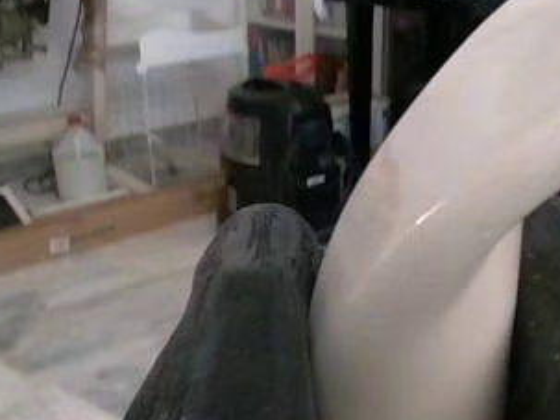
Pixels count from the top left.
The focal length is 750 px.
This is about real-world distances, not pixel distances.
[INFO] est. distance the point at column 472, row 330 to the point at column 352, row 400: 0.015 meters.
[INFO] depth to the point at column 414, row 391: 0.066 meters.
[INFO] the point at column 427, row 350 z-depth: 0.064 meters.
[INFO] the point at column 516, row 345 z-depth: 0.065 meters.
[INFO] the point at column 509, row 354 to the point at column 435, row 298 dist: 0.011 meters.
